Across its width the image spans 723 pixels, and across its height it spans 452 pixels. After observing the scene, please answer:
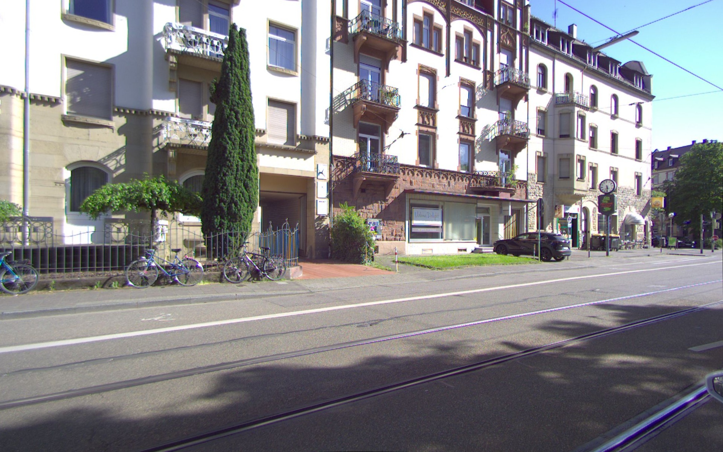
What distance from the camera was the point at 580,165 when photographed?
29.9m

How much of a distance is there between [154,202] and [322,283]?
5941mm

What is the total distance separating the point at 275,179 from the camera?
18059 mm

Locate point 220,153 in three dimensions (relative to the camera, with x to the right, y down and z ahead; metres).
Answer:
(-4.20, -2.10, 10.80)

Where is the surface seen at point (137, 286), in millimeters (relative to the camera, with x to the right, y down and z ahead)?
(-5387, 1330, 8814)

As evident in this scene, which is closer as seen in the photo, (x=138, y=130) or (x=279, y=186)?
(x=138, y=130)

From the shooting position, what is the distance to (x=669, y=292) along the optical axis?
9.44 meters

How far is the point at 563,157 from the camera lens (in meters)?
29.3

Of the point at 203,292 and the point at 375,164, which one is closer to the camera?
the point at 203,292

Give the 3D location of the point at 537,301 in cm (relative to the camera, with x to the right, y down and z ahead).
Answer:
(376, 152, 804)

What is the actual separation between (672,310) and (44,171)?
18.5 meters

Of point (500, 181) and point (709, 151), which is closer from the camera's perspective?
point (500, 181)

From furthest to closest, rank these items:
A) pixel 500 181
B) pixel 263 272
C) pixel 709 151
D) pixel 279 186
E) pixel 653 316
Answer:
pixel 709 151, pixel 500 181, pixel 279 186, pixel 263 272, pixel 653 316

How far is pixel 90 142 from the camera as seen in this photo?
1371 centimetres

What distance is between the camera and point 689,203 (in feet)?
165

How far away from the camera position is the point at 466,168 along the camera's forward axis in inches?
975

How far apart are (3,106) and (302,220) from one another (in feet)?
37.9

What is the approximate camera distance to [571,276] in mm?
12754

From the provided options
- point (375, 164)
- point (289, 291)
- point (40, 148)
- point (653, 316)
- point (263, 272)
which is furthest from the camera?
point (375, 164)

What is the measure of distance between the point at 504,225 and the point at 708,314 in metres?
20.4

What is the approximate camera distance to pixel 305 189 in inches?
739

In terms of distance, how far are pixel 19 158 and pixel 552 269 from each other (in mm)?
20090

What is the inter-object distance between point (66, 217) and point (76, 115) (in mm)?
3596
